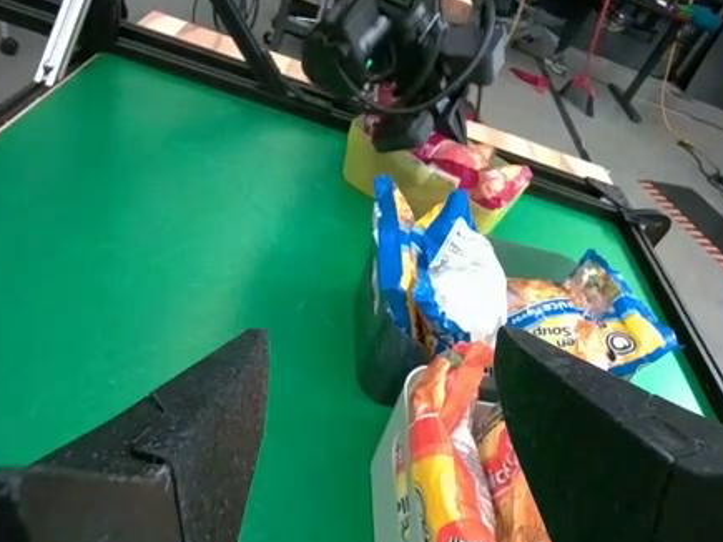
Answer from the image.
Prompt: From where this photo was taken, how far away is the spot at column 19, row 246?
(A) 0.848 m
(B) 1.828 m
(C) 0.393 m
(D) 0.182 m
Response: C

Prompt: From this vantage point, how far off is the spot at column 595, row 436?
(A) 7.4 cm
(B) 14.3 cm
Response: A

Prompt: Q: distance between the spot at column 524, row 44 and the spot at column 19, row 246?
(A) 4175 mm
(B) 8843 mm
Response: A

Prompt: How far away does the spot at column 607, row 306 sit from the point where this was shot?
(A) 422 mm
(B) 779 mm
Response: A

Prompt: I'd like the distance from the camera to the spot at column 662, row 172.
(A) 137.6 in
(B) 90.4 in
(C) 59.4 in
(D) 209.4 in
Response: A

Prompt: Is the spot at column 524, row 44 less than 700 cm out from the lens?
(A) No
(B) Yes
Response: B

